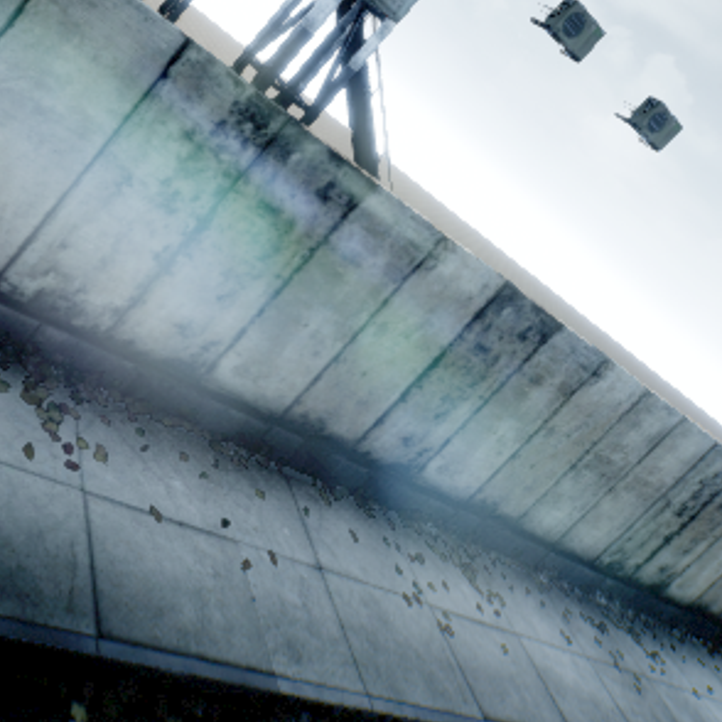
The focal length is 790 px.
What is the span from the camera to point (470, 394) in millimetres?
10548

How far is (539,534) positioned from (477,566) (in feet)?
5.11

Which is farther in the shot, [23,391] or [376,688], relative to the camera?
[376,688]

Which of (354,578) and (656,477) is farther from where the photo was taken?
(656,477)

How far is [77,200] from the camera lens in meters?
6.85

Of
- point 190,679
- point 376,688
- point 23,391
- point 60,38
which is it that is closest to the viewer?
point 60,38

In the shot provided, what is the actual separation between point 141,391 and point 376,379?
281 centimetres

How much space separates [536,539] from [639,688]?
8.07ft

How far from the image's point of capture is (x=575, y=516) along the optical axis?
13331mm

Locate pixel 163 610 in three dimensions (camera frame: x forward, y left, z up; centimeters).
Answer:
(677, 159, -190)

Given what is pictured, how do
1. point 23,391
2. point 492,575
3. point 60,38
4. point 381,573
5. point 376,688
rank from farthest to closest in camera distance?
point 492,575 → point 381,573 → point 376,688 → point 23,391 → point 60,38

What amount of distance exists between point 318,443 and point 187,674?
12.5 ft

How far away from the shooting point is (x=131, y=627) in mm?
6395

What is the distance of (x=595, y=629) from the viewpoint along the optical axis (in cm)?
1377

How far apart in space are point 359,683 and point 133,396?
3.50m

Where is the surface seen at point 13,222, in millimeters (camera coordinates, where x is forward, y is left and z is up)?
(6773, 3093, 1242)

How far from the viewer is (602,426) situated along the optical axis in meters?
12.1

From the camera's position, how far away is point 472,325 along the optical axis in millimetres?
9767

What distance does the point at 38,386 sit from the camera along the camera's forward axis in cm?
746

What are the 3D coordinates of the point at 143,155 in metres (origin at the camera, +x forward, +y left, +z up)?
(6.81, 1.97, 1.85)

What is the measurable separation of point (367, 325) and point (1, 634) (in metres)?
4.85

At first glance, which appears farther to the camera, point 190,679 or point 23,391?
point 23,391

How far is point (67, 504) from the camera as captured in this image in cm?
677
